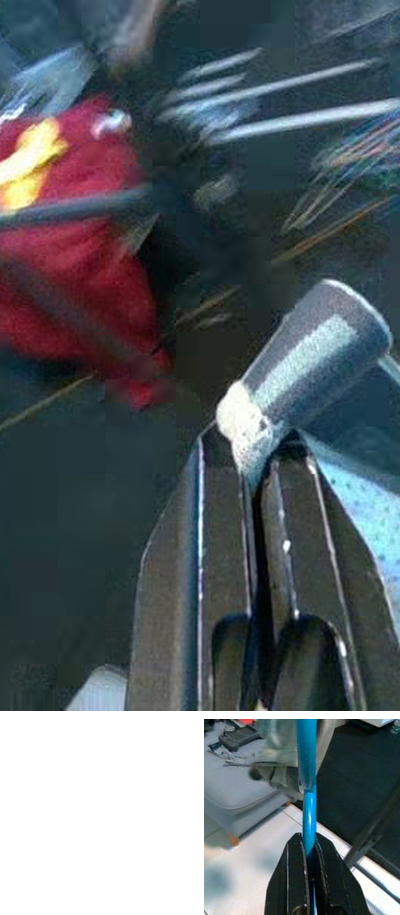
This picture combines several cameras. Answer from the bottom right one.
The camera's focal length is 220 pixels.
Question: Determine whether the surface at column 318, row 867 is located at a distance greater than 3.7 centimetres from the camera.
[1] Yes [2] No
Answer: [1]

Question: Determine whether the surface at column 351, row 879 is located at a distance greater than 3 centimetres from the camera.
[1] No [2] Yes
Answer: [2]

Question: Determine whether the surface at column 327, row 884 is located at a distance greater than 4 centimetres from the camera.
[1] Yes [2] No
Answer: [1]

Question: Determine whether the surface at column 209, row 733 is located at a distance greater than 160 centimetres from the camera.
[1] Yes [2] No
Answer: [2]

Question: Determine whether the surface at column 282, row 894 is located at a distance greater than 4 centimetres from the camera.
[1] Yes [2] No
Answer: [1]

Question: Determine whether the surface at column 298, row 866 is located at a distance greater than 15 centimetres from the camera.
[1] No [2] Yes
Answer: [1]

